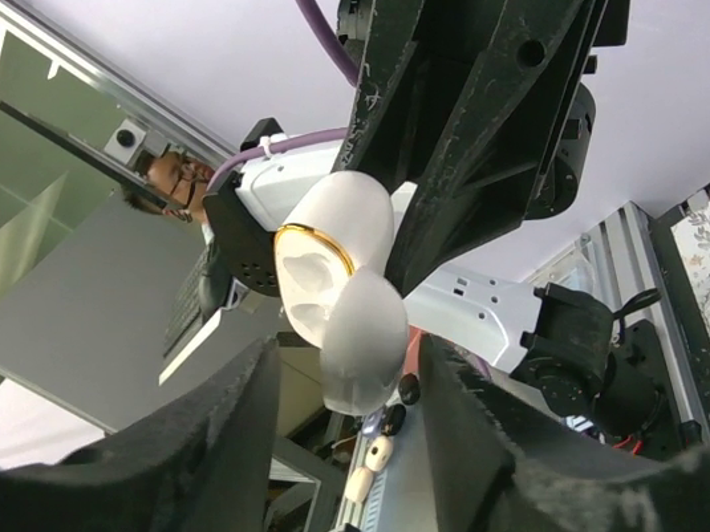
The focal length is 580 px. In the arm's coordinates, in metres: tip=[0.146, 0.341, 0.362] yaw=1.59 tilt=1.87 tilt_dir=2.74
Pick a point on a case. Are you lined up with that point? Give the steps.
Case: at (339, 283)
Where the gripper would land if lowered vertically: (348, 344)
Error right in the picture ≈ 0.016 m
Error up in the picture ≈ -0.010 m (measured in the arm's xy plane; from this camera angle, the point appears above the landing spot)
Picture right, in the arm's axes = (cos(yaw), sin(yaw)) = (cos(1.59), sin(1.59)) = (-0.019, 1.000)
Picture up, in the arm's axes = (-sin(yaw), cos(yaw)) = (-1.000, -0.019)
Move = error right × picture right + error up × picture up = 0.016 × (-0.019, 1.000) + (-0.010) × (-1.000, -0.019) = (0.010, 0.016) m
Target = tip + move = (0.146, 0.341) + (0.010, 0.016) = (0.156, 0.357) m
Distance to move = √(0.010² + 0.016²) = 0.019 m
Lined up (within 0.02 m)? 0.019 < 0.02, so yes
